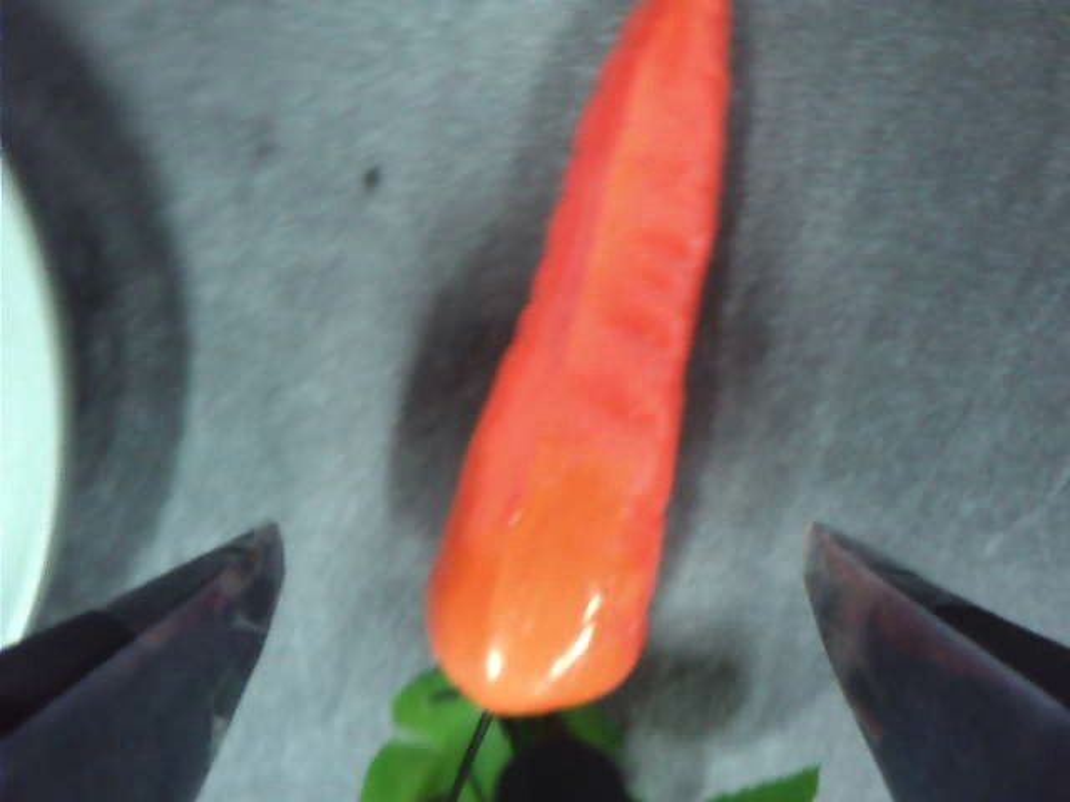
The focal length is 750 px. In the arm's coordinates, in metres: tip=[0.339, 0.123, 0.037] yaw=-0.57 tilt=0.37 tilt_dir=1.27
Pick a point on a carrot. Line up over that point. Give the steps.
Carrot: at (585, 403)
Going straight down, the gripper lands at: (547, 544)
Offset right in the image ≈ 0.007 m
Offset up in the image ≈ 0.025 m
Image right, in the arm's axes = (cos(yaw), sin(yaw)) = (cos(-0.57), sin(-0.57)) = (0.842, -0.540)
Image up, in the arm's axes = (-sin(yaw), cos(yaw)) = (0.540, 0.842)
Move = offset right × image right + offset up × image up = 0.007 × (0.842, -0.540) + 0.025 × (0.540, 0.842) = (0.019, 0.017) m
New position = tip + move = (0.339, 0.123) + (0.019, 0.017) = (0.358, 0.140) m
Length of the move = √(0.019² + 0.017²) = 0.025 m
Lined up already (within 0.02 m)? 0.025 ≥ 0.02, so no
